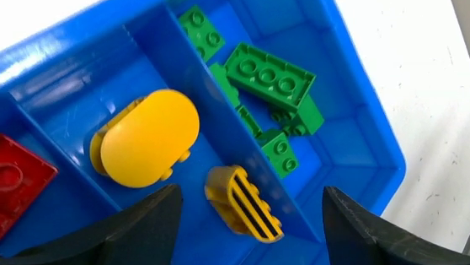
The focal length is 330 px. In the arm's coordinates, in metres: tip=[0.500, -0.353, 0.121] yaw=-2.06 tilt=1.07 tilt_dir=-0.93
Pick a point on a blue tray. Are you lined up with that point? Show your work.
Blue tray: pixel (61, 62)
Where the gripper would land if it went straight down: (169, 184)
Error right in the picture ≈ -0.072 m
Error up in the picture ≈ 0.051 m
Picture right, in the arm's axes = (cos(yaw), sin(yaw)) = (cos(-2.06), sin(-2.06)) = (-0.470, -0.883)
Picture up, in the arm's axes = (-sin(yaw), cos(yaw)) = (0.883, -0.470)
Move = error right × picture right + error up × picture up = -0.072 × (-0.470, -0.883) + 0.051 × (0.883, -0.470) = (0.079, 0.040) m
New position = tip + move = (0.500, -0.353) + (0.079, 0.040) = (0.579, -0.313) m
Distance to move = √(0.079² + 0.040²) = 0.089 m
Lined up (within 0.02 m)? 0.089 ≥ 0.02, so no
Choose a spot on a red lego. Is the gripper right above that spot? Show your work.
Red lego: pixel (26, 174)
Where the gripper would land if it went straight down: (169, 184)
Error right in the picture ≈ -0.081 m
Error up in the picture ≈ 0.008 m
Picture right, in the arm's axes = (cos(yaw), sin(yaw)) = (cos(-2.06), sin(-2.06)) = (-0.470, -0.883)
Picture up, in the arm's axes = (-sin(yaw), cos(yaw)) = (0.883, -0.470)
Move = error right × picture right + error up × picture up = -0.081 × (-0.470, -0.883) + 0.008 × (0.883, -0.470) = (0.045, 0.068) m
New position = tip + move = (0.500, -0.353) + (0.045, 0.068) = (0.545, -0.285) m
Distance to move = √(0.045² + 0.068²) = 0.082 m
Lined up (within 0.02 m)? 0.082 ≥ 0.02, so no
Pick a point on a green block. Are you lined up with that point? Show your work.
Green block: pixel (282, 84)
Where the gripper would land if it went straight down: (169, 184)
Error right in the picture ≈ 0.072 m
Error up in the picture ≈ 0.072 m
Picture right, in the arm's axes = (cos(yaw), sin(yaw)) = (cos(-2.06), sin(-2.06)) = (-0.470, -0.883)
Picture up, in the arm's axes = (-sin(yaw), cos(yaw)) = (0.883, -0.470)
Move = error right × picture right + error up × picture up = 0.072 × (-0.470, -0.883) + 0.072 × (0.883, -0.470) = (0.030, -0.097) m
New position = tip + move = (0.500, -0.353) + (0.030, -0.097) = (0.530, -0.450) m
Distance to move = √(0.030² + (-0.097)²) = 0.102 m
Lined up (within 0.02 m)? 0.102 ≥ 0.02, so no
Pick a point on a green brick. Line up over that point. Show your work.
Green brick: pixel (273, 142)
Where the gripper would land if it went straight down: (169, 184)
Error right in the picture ≈ 0.064 m
Error up in the picture ≈ 0.029 m
Picture right, in the arm's axes = (cos(yaw), sin(yaw)) = (cos(-2.06), sin(-2.06)) = (-0.470, -0.883)
Picture up, in the arm's axes = (-sin(yaw), cos(yaw)) = (0.883, -0.470)
Move = error right × picture right + error up × picture up = 0.064 × (-0.470, -0.883) + 0.029 × (0.883, -0.470) = (-0.004, -0.070) m
New position = tip + move = (0.500, -0.353) + (-0.004, -0.070) = (0.496, -0.423) m
Distance to move = √((-0.004)² + (-0.070)²) = 0.070 m
Lined up before the move (within 0.02 m)? 0.070 ≥ 0.02, so no
